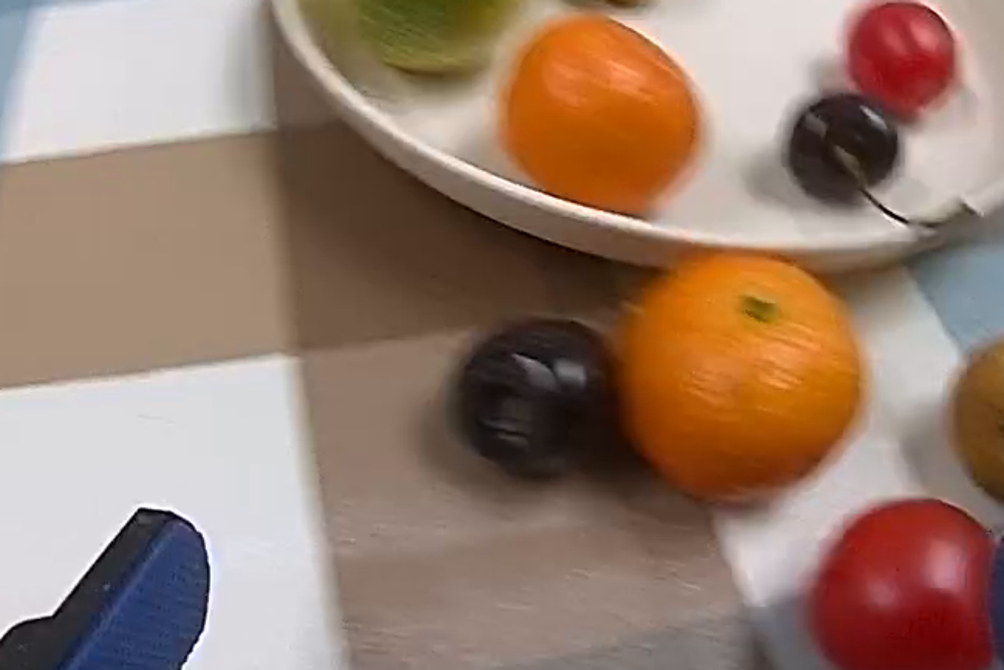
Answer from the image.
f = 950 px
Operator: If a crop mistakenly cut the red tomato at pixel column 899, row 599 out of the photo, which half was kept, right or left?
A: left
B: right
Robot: A
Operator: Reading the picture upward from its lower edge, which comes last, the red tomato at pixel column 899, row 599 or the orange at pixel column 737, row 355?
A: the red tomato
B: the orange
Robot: B
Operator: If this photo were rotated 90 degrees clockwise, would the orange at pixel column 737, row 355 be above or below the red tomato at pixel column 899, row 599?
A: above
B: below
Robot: A
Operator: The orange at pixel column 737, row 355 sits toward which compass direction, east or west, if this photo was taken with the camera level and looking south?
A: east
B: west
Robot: B
